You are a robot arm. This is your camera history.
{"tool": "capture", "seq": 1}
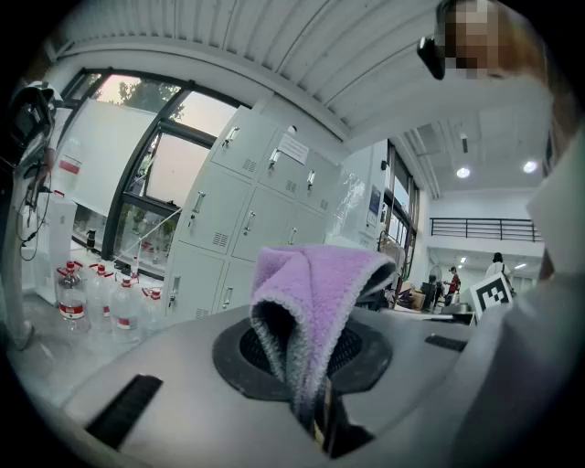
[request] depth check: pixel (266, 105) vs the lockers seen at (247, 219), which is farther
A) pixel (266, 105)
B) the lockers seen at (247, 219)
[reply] A)
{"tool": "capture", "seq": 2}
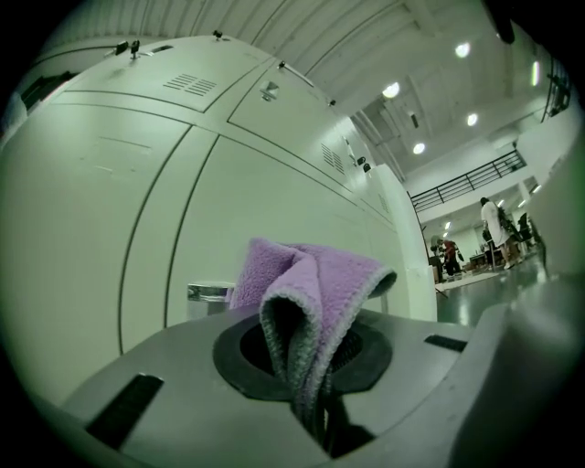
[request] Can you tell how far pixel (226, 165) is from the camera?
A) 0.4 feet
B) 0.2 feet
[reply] A)
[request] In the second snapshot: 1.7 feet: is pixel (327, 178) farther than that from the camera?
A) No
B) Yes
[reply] A)
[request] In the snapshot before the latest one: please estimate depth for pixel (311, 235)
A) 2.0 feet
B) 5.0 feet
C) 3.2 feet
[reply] C)
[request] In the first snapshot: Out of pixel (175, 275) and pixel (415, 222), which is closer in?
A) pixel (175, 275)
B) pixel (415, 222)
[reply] A)
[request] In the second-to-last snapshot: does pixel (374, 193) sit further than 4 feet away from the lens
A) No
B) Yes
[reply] B)
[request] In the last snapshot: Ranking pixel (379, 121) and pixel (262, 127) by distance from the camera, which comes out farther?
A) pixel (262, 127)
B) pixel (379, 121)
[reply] B)
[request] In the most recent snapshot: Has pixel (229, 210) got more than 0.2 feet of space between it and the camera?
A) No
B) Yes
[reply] B)
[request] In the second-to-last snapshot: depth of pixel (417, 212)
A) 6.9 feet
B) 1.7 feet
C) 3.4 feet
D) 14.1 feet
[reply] D)
